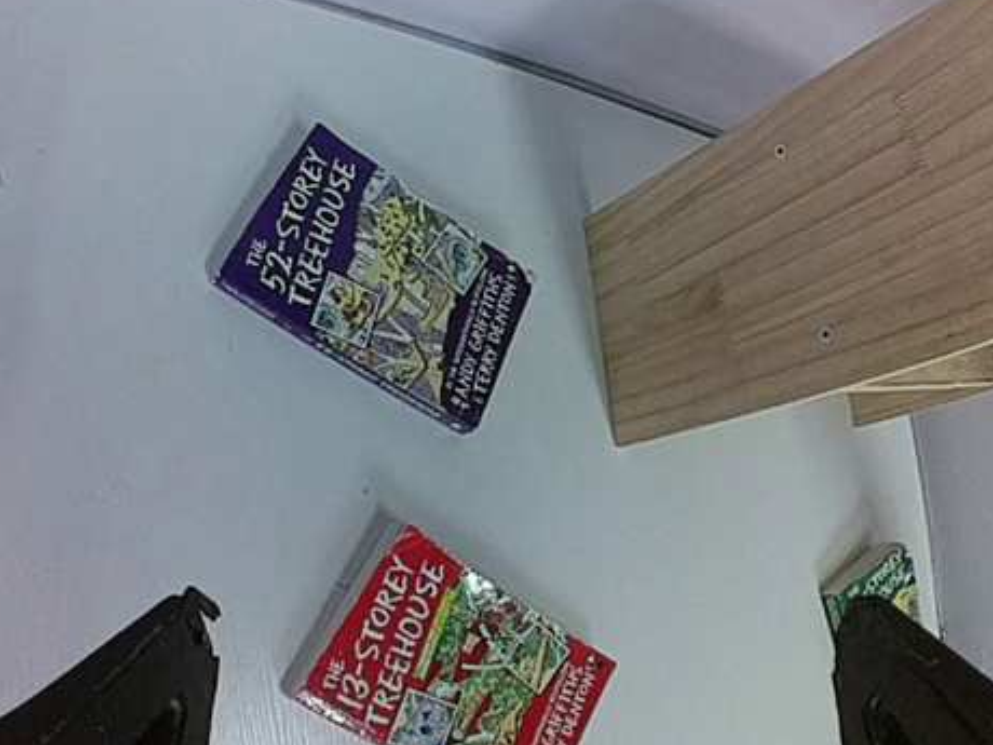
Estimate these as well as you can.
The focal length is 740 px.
### Putting the red book near (424, 659) and the green book near (883, 573) in a lunchbox without changing their sideways order in the image, on which side does the red book near (424, 659) end up: left or right?
(A) left (B) right
(A)

### Which side of the green book near (883, 573) would I tap, left or right as seen in the image, to move it closer to the purple book near (346, 260)?
(A) right (B) left
(A)

### If the purple book near (346, 260) must leave the photo by the nearest side, which way does it travel, left or right?
(A) right (B) left
(B)

